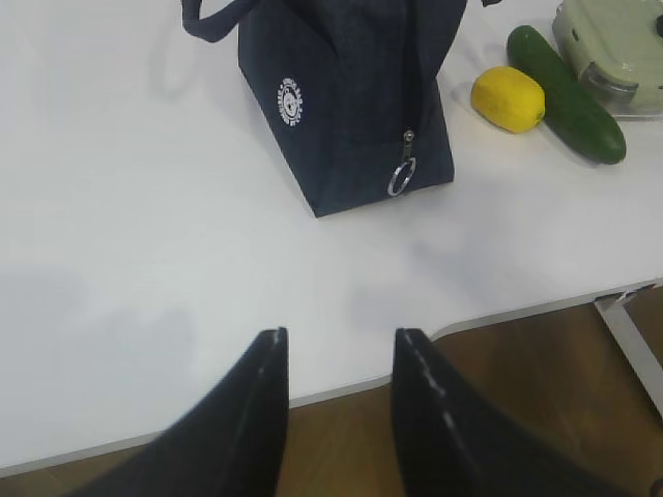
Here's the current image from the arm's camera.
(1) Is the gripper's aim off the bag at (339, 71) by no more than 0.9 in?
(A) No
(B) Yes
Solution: A
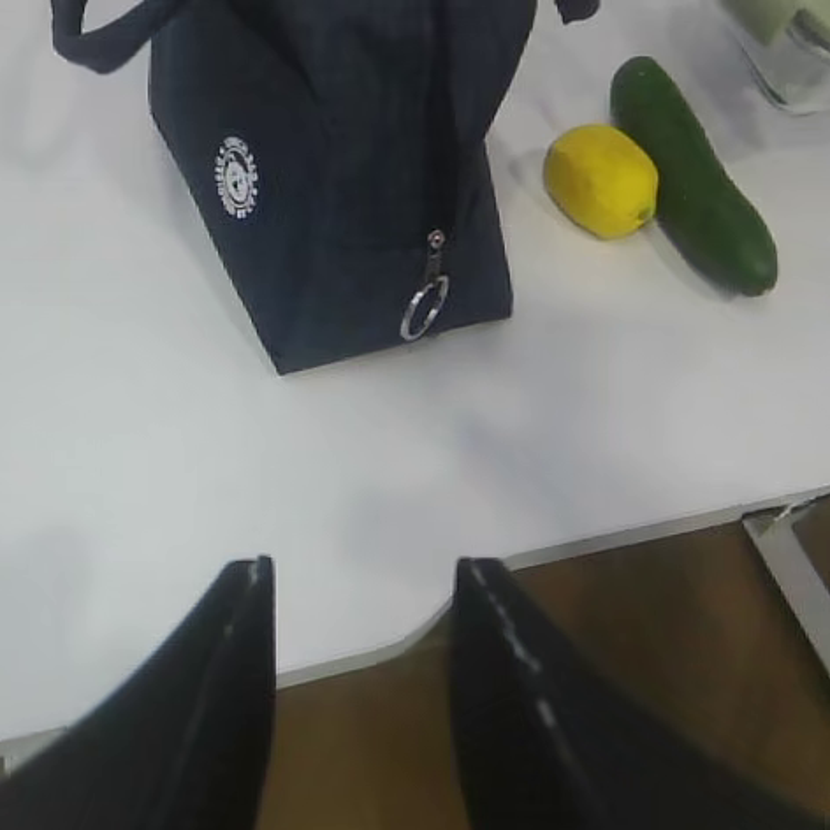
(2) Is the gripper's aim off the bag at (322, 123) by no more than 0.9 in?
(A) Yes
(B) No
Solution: B
